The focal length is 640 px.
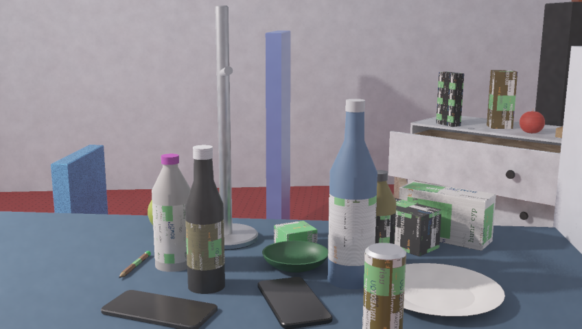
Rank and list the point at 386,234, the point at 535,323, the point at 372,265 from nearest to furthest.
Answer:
the point at 372,265 < the point at 535,323 < the point at 386,234

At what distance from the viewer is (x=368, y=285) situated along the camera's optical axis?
2.695 feet

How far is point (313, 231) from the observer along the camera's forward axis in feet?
3.903

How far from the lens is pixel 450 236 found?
1225mm

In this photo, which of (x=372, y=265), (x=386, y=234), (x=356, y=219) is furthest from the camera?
(x=386, y=234)

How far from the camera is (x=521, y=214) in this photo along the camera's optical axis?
205.6 cm

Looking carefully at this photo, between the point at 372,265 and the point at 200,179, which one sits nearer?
the point at 372,265

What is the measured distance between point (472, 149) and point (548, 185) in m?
0.253

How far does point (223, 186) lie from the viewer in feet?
3.986

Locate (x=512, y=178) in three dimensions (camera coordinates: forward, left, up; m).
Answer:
(1.907, -0.663, -0.042)

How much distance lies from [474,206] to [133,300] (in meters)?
0.635

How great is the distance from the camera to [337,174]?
3.263 feet

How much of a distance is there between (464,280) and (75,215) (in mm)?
841

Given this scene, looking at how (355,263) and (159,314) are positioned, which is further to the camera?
(355,263)

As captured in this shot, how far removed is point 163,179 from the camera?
1.068m

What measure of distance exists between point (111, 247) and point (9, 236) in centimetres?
22.7

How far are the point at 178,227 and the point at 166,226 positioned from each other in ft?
0.064

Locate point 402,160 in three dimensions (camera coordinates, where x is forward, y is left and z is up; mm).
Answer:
(2166, -380, 13)

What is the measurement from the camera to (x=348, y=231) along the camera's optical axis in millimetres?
1003

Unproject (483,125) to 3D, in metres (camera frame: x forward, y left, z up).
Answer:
(2.262, -0.684, 0.140)

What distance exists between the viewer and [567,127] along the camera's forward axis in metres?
1.270

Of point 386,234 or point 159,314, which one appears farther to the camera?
point 386,234

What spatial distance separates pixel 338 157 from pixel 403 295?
10.32 inches
